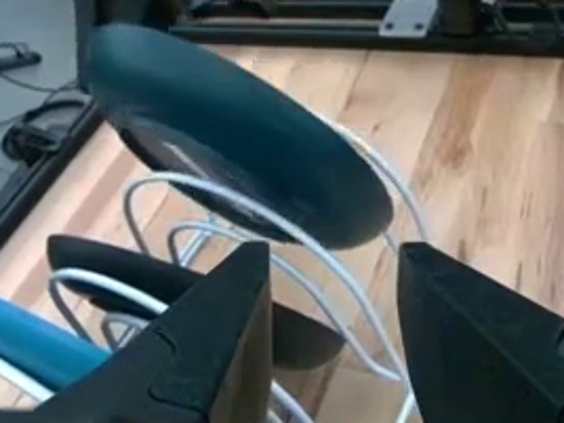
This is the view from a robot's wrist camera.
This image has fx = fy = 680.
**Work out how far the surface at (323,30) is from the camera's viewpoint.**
about 757 millimeters

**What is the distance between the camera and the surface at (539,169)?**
about 564 millimeters

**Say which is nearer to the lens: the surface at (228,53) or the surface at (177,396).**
the surface at (177,396)

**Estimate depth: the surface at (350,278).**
about 380 millimeters

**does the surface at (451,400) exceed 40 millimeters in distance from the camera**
yes

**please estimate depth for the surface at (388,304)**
about 516 millimeters

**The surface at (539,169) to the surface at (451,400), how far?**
about 519 millimeters

